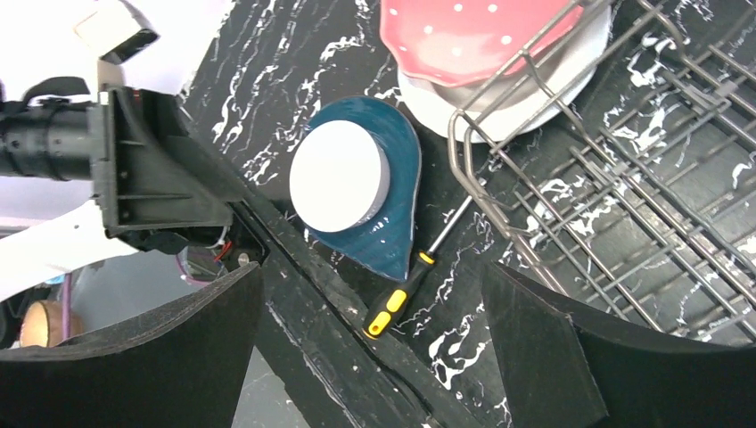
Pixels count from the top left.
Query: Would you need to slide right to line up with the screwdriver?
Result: yep
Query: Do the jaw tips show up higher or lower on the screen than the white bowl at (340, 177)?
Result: The jaw tips are lower in the picture.
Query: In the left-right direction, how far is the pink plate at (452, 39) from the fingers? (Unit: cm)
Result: I'd say 7.1 cm to the right.
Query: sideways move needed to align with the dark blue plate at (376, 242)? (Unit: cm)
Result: It's 0.2 cm to the right.
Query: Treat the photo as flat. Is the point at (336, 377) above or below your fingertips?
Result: In the photo, the point at (336, 377) is below the fingertips.
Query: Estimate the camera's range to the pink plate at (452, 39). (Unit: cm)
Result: 34.3 cm or so.
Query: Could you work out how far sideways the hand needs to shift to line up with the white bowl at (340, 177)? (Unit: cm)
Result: For the white bowl at (340, 177): 3.3 cm to the left.
